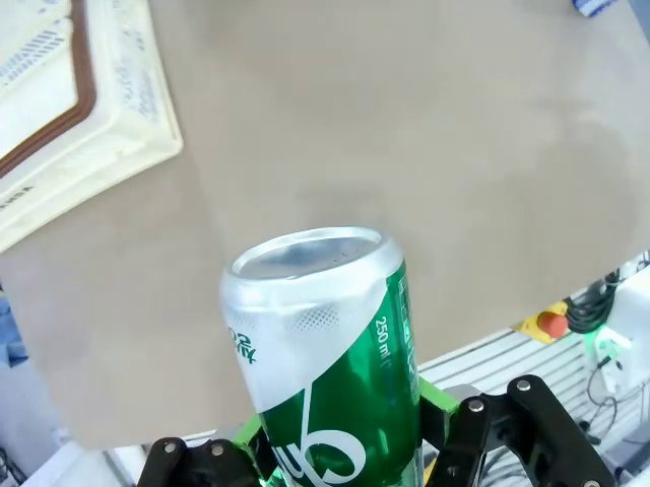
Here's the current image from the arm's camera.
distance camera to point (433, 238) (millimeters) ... 421
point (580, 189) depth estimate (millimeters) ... 426
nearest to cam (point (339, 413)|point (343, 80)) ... point (339, 413)
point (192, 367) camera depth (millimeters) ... 423
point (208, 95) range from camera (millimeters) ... 382
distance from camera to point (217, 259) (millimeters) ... 408
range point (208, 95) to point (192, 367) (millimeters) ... 326
